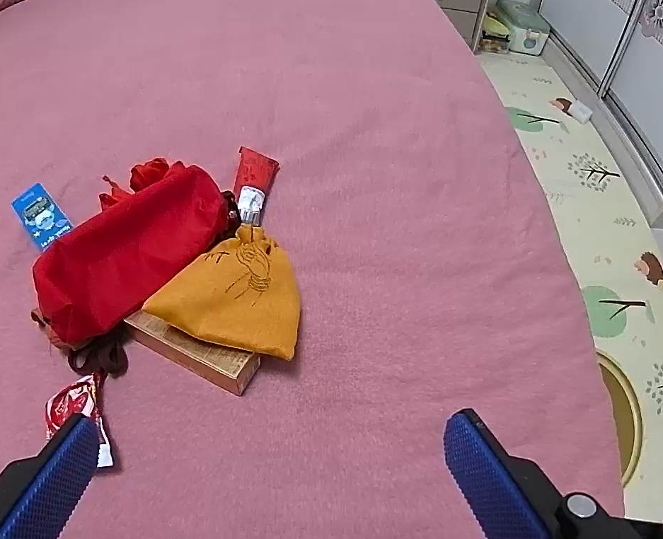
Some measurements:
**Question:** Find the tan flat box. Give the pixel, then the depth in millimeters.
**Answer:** (x=196, y=355), 335 mm

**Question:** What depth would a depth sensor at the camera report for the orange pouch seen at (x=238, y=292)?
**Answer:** 348 mm.

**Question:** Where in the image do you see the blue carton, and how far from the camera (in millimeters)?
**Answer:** (x=41, y=223), 392 mm

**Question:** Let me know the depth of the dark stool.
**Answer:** Not in the image.

